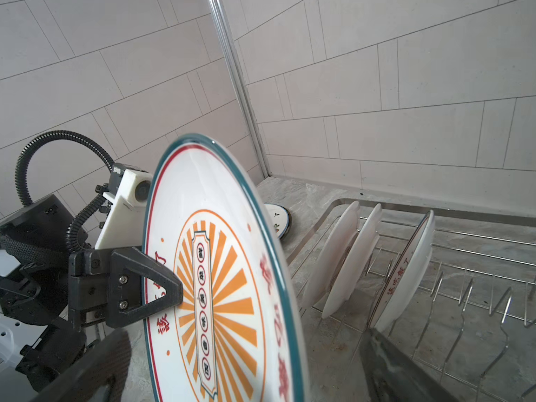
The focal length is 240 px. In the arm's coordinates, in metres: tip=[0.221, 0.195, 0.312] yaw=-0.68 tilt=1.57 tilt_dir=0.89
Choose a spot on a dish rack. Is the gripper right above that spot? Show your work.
Dish rack: pixel (486, 326)
Where the gripper would land: (256, 384)
Gap right in the image ≈ 0.261 m
Gap up in the image ≈ 0.153 m
Image right, in the arm's axes = (cos(yaw), sin(yaw)) = (cos(-0.68), sin(-0.68)) = (0.778, -0.629)
Image up, in the arm's axes = (-sin(yaw), cos(yaw)) = (0.629, 0.778)
Move = gap right · image right + gap up · image up = 0.261 · (0.778, -0.629) + 0.153 · (0.629, 0.778) = (0.299, -0.045) m
Target = tip + move = (0.221, 0.195) + (0.299, -0.045) = (0.520, 0.150) m
Length of the move = √(0.299² + (-0.045)²) = 0.302 m
Lined up (within 0.02 m)? 0.302 ≥ 0.02, so no
